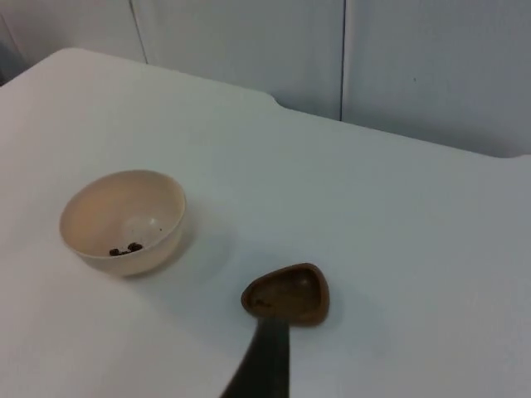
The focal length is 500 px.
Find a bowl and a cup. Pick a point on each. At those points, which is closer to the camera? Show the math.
Bowl: at (125, 219), depth ≈ 65.9 cm
Cup: at (288, 293), depth ≈ 55.6 cm
Depths: 55.6 < 65.9
Closer: cup
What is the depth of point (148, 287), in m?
0.594
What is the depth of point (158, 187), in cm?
64.1
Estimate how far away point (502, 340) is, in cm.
51.1
